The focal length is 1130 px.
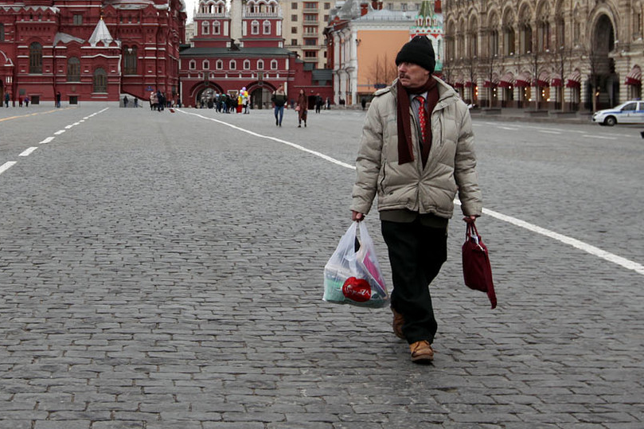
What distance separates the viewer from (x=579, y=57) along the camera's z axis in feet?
232

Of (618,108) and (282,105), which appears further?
(618,108)

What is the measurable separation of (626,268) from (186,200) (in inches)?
222

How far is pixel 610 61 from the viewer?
68.5 meters

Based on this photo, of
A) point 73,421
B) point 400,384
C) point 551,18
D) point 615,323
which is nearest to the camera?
point 73,421

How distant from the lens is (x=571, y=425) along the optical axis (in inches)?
183

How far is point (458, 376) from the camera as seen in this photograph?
17.6 feet

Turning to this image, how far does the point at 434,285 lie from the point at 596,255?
201cm

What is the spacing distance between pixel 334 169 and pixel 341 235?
808 centimetres

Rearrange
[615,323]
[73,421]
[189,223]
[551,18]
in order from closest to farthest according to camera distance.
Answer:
[73,421] < [615,323] < [189,223] < [551,18]

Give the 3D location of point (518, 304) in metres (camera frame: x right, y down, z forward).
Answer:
(1.17, 0.53, 7.12)

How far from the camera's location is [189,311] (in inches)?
258

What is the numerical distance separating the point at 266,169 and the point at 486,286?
12196 mm

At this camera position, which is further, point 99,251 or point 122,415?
point 99,251

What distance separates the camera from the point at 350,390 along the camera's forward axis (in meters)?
5.05

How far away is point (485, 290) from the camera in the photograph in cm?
581

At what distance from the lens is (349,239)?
589cm

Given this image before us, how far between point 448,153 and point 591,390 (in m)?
1.31

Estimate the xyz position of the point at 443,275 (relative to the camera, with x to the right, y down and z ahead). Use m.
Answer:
(0.85, 0.42, 8.27)

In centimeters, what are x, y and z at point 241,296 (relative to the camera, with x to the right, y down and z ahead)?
(-50, 51, 706)

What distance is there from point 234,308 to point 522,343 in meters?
1.67

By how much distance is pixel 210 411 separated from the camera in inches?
182

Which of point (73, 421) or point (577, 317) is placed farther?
point (577, 317)
